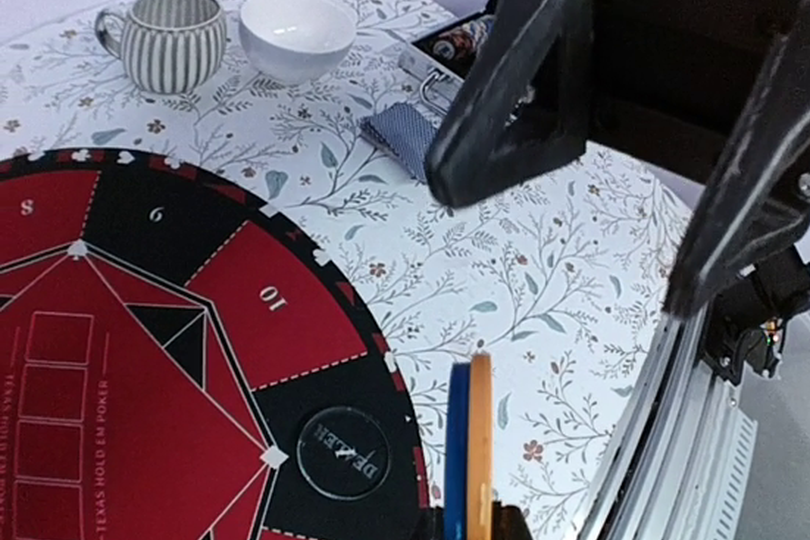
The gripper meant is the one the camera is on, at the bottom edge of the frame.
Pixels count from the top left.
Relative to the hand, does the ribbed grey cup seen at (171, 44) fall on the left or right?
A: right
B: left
B
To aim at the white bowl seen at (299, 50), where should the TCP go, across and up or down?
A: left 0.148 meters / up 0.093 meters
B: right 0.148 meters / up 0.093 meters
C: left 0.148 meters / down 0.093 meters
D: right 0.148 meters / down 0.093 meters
A
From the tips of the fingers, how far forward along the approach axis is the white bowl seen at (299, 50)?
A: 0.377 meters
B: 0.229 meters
A
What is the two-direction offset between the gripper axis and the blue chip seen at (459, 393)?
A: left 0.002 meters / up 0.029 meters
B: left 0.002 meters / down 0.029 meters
A
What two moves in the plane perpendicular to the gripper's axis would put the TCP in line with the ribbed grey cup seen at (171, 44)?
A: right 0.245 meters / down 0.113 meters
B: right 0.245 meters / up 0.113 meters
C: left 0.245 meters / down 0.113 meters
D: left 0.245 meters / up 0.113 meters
D
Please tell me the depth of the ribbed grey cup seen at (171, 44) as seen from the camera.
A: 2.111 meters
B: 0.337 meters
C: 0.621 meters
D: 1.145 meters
B
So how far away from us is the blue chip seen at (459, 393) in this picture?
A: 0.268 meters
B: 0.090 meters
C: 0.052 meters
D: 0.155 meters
B
